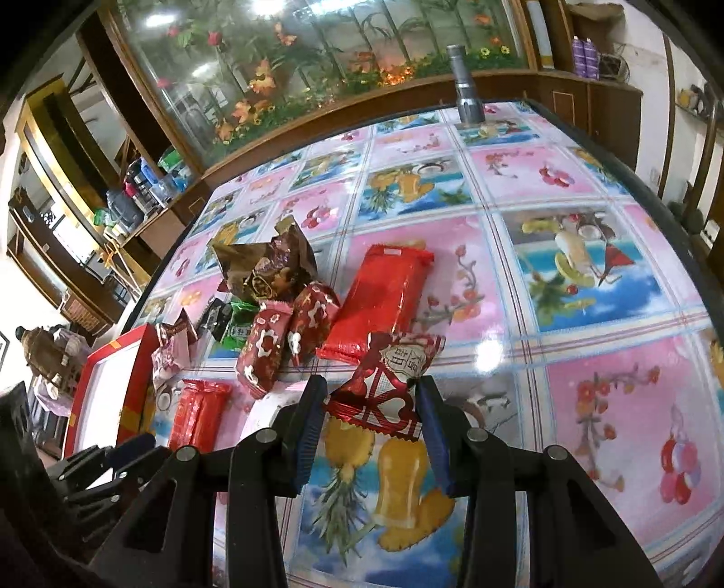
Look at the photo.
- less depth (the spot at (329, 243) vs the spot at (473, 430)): spot at (473, 430)
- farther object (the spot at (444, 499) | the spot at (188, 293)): spot at (188, 293)
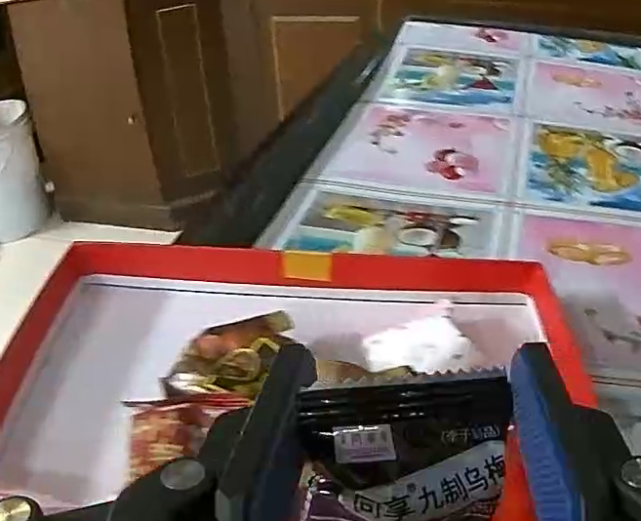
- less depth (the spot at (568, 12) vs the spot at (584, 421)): spot at (584, 421)
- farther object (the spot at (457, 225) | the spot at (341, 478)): spot at (457, 225)
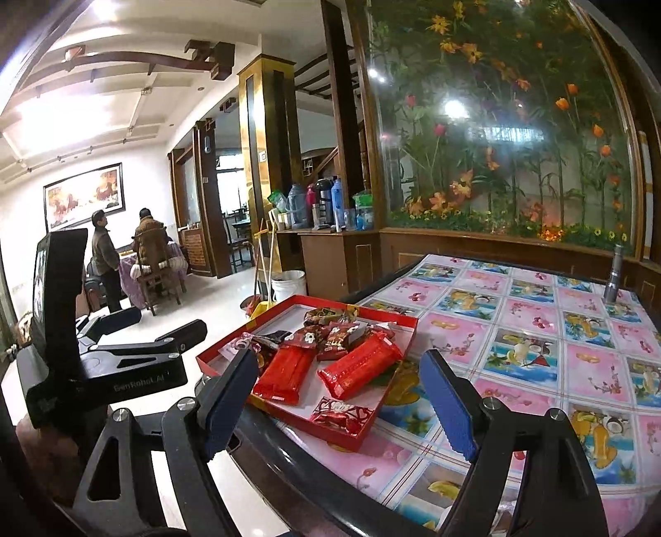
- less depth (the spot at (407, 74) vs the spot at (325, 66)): spot at (407, 74)
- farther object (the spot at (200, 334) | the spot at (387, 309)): spot at (387, 309)
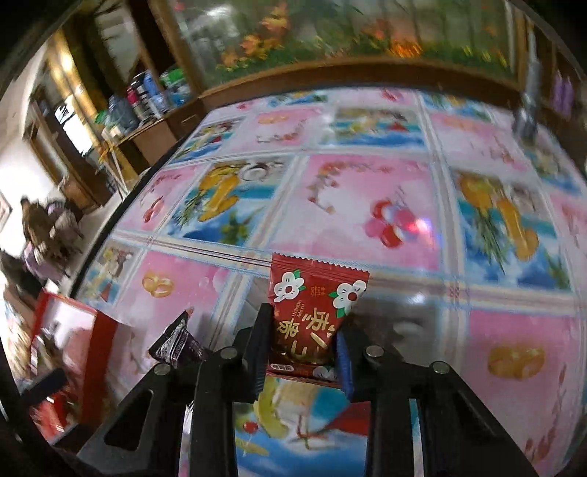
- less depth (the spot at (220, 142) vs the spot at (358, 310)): spot at (358, 310)
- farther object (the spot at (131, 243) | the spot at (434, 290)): spot at (131, 243)
